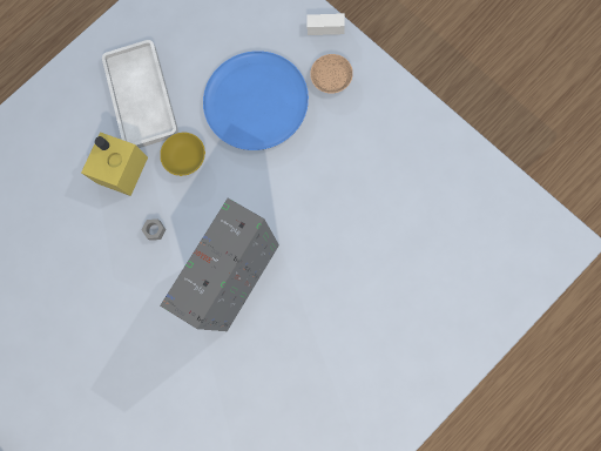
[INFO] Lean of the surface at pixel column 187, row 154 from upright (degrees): 90 degrees
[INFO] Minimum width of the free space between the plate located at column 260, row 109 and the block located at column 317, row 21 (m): 0.077 m
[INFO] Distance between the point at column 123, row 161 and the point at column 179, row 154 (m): 0.120 m
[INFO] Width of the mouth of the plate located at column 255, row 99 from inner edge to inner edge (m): 0.217 m
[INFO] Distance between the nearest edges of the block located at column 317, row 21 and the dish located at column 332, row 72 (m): 0.056 m
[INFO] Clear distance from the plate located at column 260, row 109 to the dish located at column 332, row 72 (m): 0.013 m
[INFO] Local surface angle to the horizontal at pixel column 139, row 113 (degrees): 0 degrees
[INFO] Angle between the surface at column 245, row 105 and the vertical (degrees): 90 degrees
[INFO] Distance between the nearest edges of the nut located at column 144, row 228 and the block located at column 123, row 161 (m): 0.069 m
